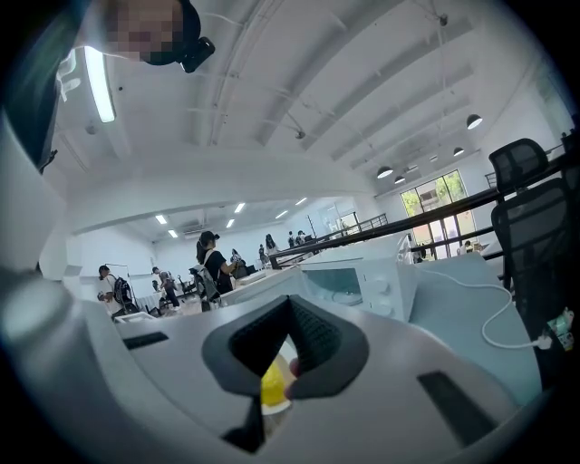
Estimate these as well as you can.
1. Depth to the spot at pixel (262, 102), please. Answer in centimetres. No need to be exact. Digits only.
205
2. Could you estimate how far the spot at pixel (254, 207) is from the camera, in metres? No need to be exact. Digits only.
5.40
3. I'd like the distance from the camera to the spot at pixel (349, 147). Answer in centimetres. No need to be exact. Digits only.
413
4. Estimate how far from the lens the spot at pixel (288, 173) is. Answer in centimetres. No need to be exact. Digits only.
346
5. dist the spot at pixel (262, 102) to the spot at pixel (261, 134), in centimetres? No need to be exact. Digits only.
88
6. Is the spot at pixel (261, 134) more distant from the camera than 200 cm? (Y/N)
Y
